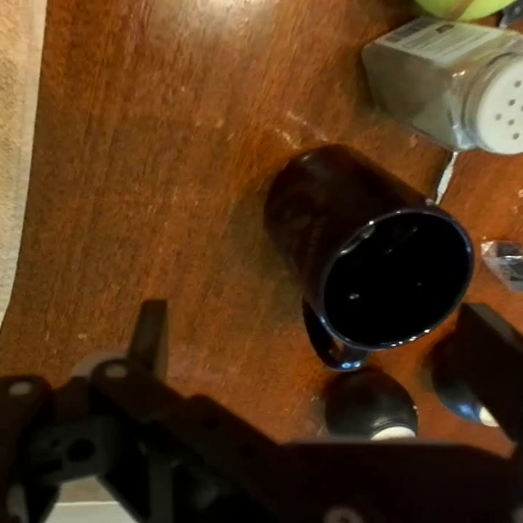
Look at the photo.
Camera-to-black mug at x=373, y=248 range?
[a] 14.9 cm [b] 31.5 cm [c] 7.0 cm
b
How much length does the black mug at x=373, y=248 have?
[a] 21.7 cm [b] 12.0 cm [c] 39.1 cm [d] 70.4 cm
b
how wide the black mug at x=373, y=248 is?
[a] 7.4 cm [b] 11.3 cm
a
